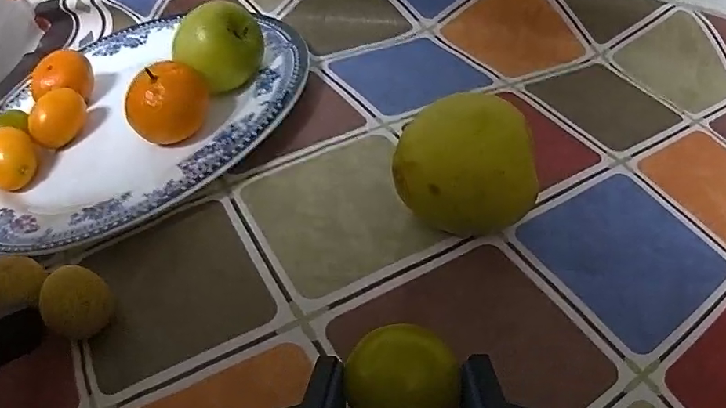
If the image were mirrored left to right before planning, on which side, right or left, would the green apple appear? right
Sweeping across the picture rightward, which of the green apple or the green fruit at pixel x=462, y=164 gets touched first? the green apple
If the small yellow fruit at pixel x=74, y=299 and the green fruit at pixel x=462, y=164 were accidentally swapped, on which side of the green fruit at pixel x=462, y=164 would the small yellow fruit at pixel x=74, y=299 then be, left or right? right
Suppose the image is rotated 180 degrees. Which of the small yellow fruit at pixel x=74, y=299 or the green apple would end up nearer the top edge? the small yellow fruit
